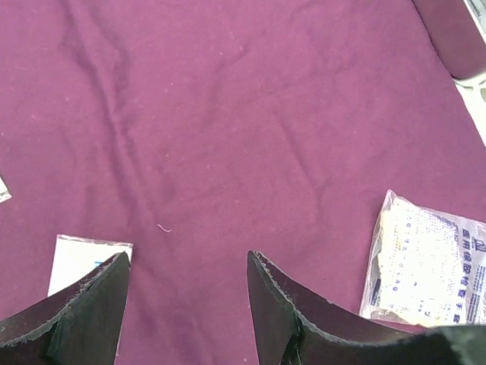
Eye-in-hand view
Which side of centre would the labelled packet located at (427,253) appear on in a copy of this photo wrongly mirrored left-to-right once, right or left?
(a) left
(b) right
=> (a) left
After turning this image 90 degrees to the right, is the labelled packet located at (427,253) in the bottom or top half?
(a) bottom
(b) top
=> (a) bottom
